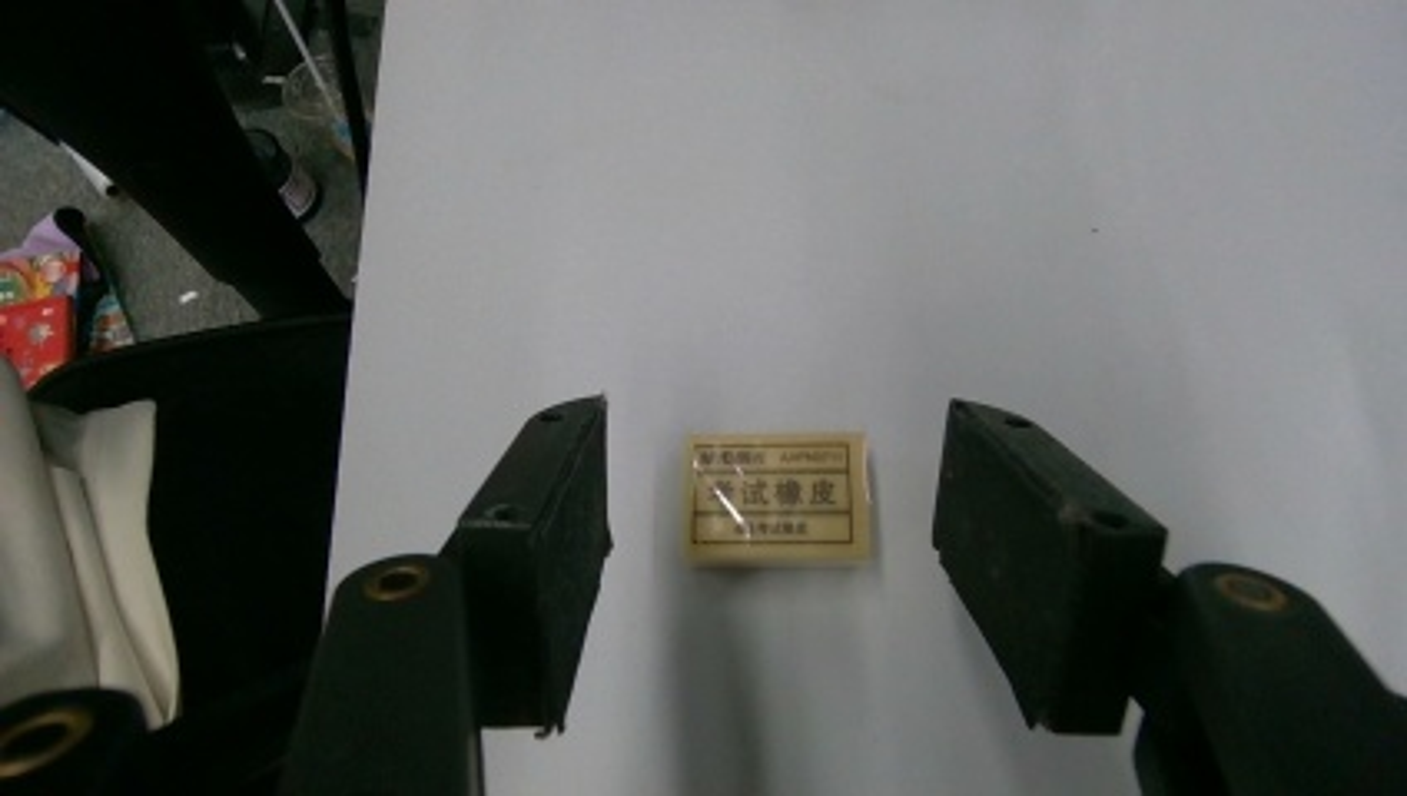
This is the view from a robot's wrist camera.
1. Could you tell me the width of the small eraser?
a: 2 centimetres
b: 4 centimetres
a
2. distance from camera to the small eraser?
a: 8 centimetres
b: 13 centimetres
c: 19 centimetres
b
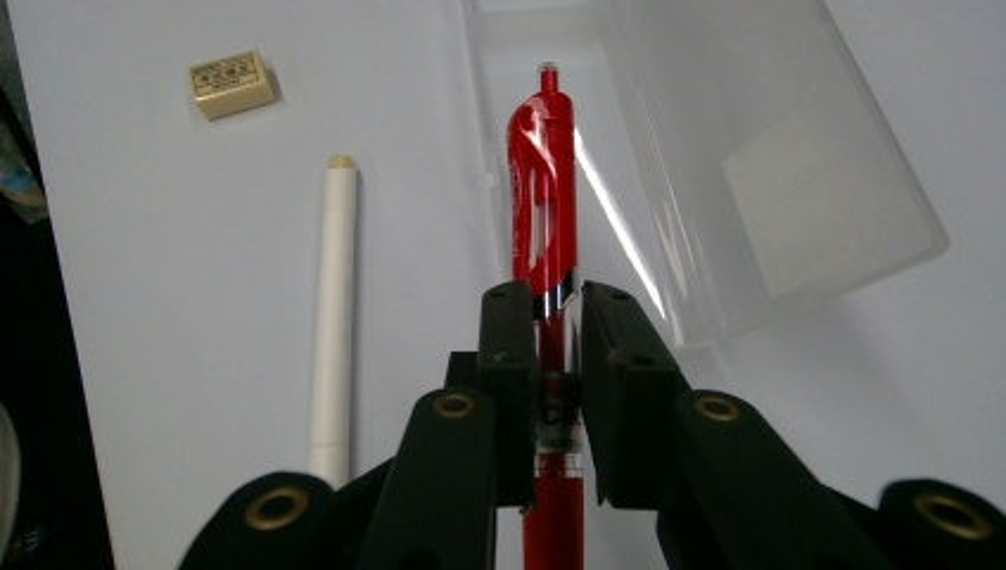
3. Could you tell me the width of the small cream eraser?
a: 3 centimetres
b: 7 centimetres
a
4. distance from camera to the small cream eraser?
a: 23 centimetres
b: 46 centimetres
a
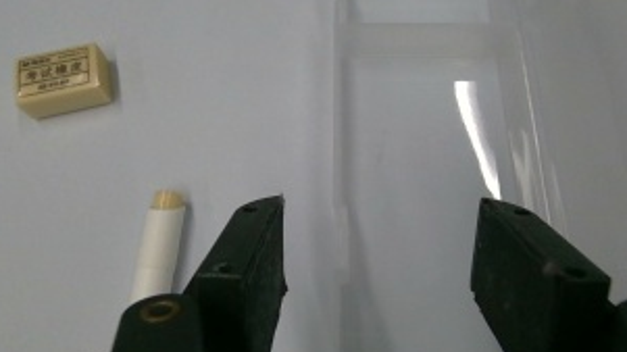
5. distance from camera to the white stick-like pen?
a: 4 centimetres
b: 8 centimetres
c: 16 centimetres
c
